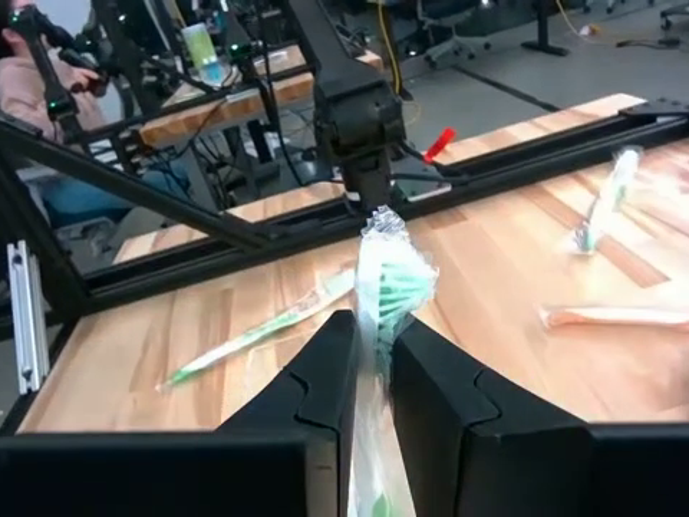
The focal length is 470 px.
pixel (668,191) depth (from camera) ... 44 cm
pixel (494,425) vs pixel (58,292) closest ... pixel (494,425)
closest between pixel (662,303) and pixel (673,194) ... pixel (662,303)
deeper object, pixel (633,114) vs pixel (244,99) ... pixel (244,99)
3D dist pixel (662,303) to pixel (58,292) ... 56 cm
